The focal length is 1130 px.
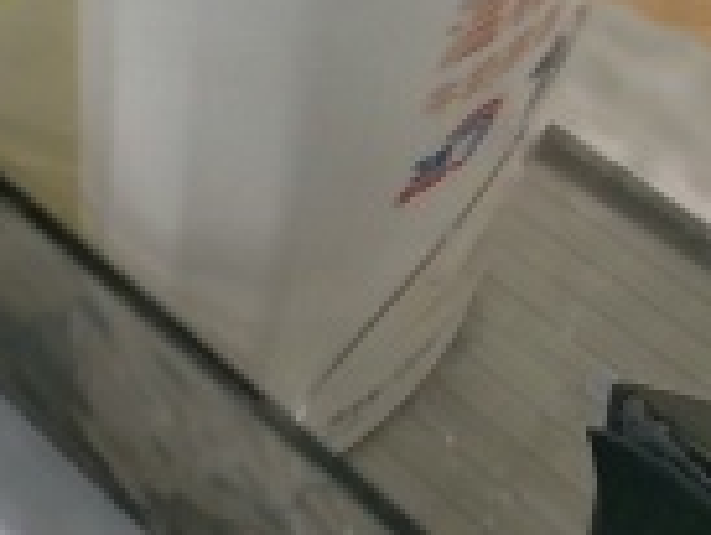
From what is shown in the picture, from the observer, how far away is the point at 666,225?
28.4cm

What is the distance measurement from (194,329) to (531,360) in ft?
0.385

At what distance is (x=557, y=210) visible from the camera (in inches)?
11.13

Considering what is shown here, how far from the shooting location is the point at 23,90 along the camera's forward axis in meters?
0.177

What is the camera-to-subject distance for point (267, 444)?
0.153 metres

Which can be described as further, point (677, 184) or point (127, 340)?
point (677, 184)

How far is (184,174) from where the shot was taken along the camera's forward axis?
148 mm

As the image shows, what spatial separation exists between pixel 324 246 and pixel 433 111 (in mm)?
23

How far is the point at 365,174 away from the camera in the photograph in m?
0.148

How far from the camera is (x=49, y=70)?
17.5 cm

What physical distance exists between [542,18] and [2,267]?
0.298ft

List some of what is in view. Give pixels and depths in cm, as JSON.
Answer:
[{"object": "white bottle", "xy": [334, 59], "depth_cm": 13.2}]

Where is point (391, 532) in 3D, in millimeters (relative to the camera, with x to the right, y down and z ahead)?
(4, 34, 144)

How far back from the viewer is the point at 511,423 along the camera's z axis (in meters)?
0.245

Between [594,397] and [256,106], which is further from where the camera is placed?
[594,397]

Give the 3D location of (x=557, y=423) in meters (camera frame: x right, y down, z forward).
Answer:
(0.041, 0.033, 0.247)

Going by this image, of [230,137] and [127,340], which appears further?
[127,340]

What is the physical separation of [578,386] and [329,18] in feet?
0.478
